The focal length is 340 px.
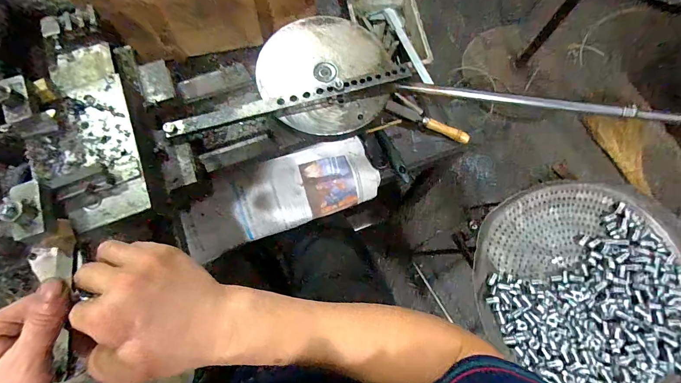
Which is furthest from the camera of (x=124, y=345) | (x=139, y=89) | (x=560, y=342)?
(x=560, y=342)

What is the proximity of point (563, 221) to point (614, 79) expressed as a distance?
3.430 ft

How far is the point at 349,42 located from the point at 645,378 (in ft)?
2.29

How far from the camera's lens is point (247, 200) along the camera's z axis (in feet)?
1.73

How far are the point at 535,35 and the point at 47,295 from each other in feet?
5.47

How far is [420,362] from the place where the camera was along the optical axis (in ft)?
0.87

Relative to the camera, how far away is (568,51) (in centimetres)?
133.3

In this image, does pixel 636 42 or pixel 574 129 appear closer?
pixel 636 42

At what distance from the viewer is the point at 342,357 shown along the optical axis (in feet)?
0.84

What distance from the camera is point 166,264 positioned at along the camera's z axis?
0.755 feet

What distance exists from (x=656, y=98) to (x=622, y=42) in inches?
9.49

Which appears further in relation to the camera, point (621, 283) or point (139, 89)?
point (621, 283)

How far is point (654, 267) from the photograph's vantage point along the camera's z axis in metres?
0.58

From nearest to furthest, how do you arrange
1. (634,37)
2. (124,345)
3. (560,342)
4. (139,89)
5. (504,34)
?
1. (124,345)
2. (139,89)
3. (560,342)
4. (634,37)
5. (504,34)

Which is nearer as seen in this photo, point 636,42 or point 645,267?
point 645,267

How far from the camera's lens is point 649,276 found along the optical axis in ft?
1.86

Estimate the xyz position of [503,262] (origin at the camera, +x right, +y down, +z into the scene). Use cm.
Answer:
(29.1, 12.7, 60.5)

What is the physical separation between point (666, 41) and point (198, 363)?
167.1cm

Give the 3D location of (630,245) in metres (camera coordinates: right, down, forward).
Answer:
(0.509, 0.095, 0.592)

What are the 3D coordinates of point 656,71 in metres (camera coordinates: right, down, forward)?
(1.142, -0.435, 1.222)

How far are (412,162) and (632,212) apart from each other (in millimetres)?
408

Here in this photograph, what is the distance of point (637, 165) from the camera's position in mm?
1334

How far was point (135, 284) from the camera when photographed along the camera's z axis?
0.693 ft
